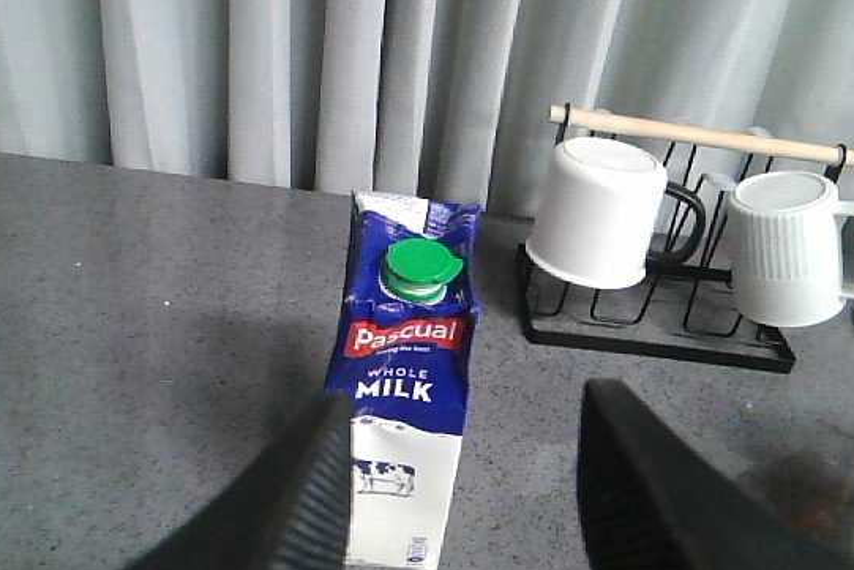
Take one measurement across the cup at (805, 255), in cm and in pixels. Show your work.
Physical size ≈ 11.8 cm
Edges: (805, 172), (805, 326)
Size in pixels = 326 - 172 = 154 px
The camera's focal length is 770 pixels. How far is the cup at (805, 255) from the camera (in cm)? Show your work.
Depth = focal length * physical size / size in pixels = 770 * 11.8 / 154 = 59.0 cm
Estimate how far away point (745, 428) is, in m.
0.591
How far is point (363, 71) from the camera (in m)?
0.708
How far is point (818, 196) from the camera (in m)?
0.575
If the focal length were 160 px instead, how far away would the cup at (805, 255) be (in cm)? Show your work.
Depth = focal length * physical size / size in pixels = 160 * 11.8 / 154 = 12.3 cm
